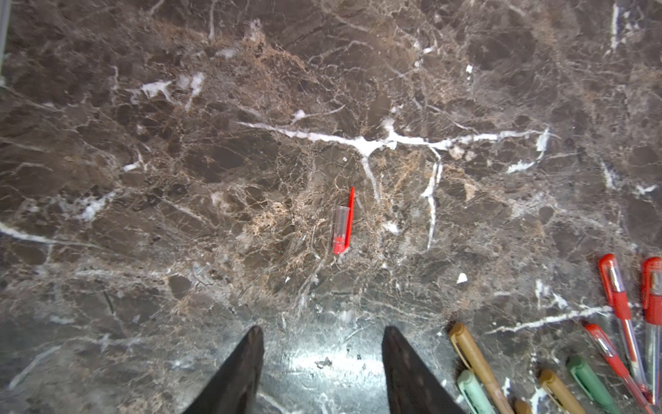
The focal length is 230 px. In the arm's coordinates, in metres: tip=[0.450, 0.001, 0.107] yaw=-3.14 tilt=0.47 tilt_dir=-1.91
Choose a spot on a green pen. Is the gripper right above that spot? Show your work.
Green pen: pixel (580, 370)
Going straight down, the gripper lands at: (304, 269)
Offset right in the image ≈ 0.268 m
Offset up in the image ≈ -0.102 m
Image right, in the arm's axes = (cos(yaw), sin(yaw)) = (cos(-3.14), sin(-3.14)) = (-1.000, -0.002)
Image up, in the arm's axes = (-sin(yaw), cos(yaw)) = (0.002, -1.000)
Move = offset right · image right + offset up · image up = 0.268 · (-1.000, -0.002) + (-0.102) · (0.002, -1.000) = (-0.268, 0.101) m
New position = tip + move = (0.450, 0.001) + (-0.268, 0.101) = (0.182, 0.102) m
Length of the move = √((-0.268)² + 0.101²) = 0.286 m
Lined up (within 0.02 m)? 0.286 ≥ 0.02, so no
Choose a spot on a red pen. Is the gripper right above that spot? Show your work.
Red pen: pixel (596, 337)
Going straight down, the gripper lands at: (304, 269)
Offset right in the image ≈ 0.290 m
Offset up in the image ≈ -0.075 m
Image right, in the arm's axes = (cos(yaw), sin(yaw)) = (cos(-3.14), sin(-3.14)) = (-1.000, -0.002)
Image up, in the arm's axes = (-sin(yaw), cos(yaw)) = (0.002, -1.000)
Move = offset right · image right + offset up · image up = 0.290 · (-1.000, -0.002) + (-0.075) · (0.002, -1.000) = (-0.290, 0.074) m
New position = tip + move = (0.450, 0.001) + (-0.290, 0.074) = (0.160, 0.075) m
Length of the move = √((-0.290)² + 0.074²) = 0.299 m
Lined up (within 0.02 m)? 0.299 ≥ 0.02, so no
